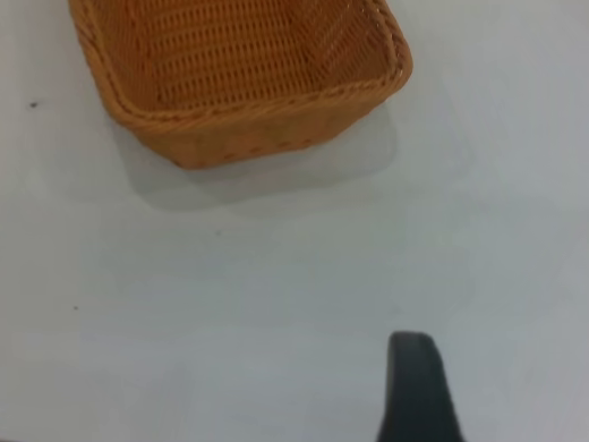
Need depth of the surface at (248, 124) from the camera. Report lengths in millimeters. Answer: ~415 millimetres.
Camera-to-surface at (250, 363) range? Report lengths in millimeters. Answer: ~432 millimetres.
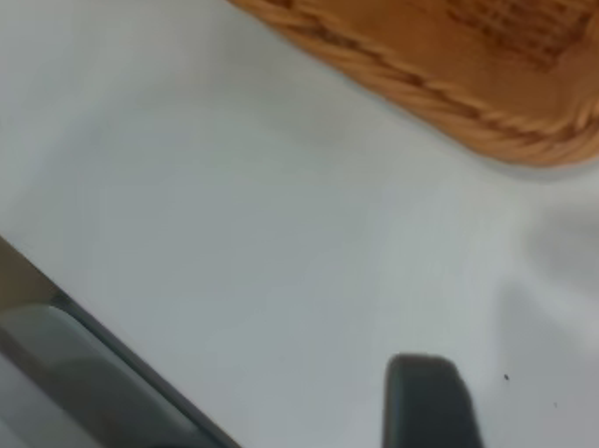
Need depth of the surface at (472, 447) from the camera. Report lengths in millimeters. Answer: ~106 millimetres.
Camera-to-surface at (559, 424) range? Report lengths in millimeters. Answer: ~389 millimetres.
